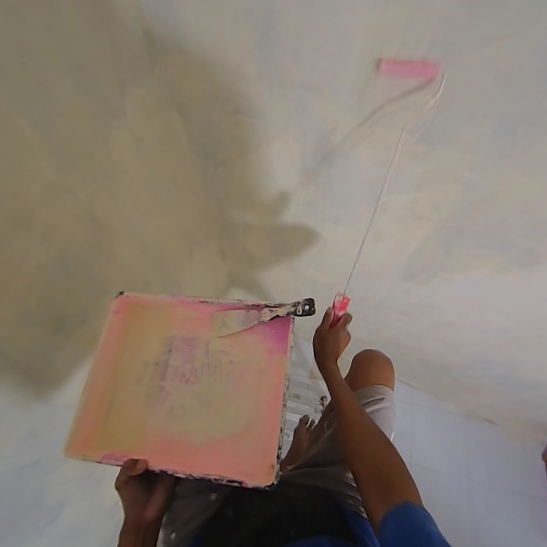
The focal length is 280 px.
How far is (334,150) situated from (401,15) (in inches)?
11.65

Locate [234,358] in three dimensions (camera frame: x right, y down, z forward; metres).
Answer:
(-0.071, 0.156, 0.507)

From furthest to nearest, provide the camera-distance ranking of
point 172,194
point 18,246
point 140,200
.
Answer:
1. point 172,194
2. point 140,200
3. point 18,246

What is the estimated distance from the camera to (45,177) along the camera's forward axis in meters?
0.525

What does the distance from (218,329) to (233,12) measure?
0.645 metres

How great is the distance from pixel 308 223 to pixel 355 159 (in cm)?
36.3

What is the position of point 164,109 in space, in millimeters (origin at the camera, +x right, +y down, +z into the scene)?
(-309, -462, 790)

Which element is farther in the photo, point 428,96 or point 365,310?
point 365,310

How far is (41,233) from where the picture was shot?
52.6 centimetres

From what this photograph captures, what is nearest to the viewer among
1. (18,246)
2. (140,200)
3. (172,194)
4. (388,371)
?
(18,246)

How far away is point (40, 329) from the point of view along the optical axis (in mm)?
569

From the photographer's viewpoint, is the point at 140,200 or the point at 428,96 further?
the point at 140,200

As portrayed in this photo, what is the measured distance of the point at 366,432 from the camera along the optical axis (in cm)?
41.9

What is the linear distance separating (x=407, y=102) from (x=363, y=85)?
9.8 cm

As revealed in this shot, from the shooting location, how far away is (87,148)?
609 millimetres

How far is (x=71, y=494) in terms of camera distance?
757 millimetres

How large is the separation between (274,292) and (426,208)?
3.285 feet

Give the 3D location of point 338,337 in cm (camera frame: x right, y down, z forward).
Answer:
(13.4, 13.2, 56.1)

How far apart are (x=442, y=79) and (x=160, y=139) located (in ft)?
2.324

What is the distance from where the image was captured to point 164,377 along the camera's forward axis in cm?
51.8

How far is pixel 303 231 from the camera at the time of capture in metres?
1.128

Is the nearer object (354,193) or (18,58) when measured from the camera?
(18,58)

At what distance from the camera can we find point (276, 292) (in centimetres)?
162.1
